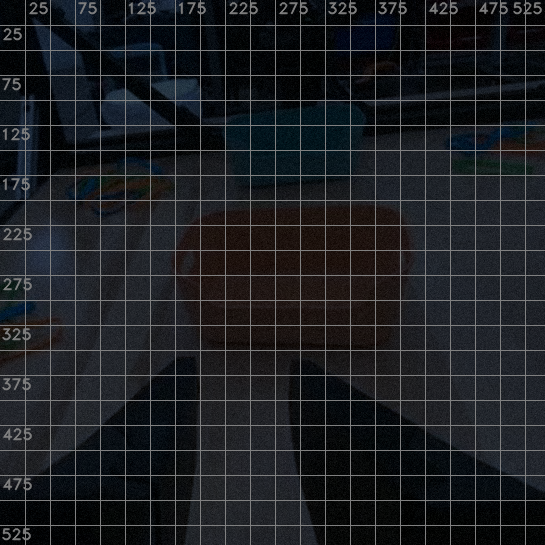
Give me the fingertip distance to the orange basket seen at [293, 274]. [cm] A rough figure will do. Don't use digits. thirty-one centimetres
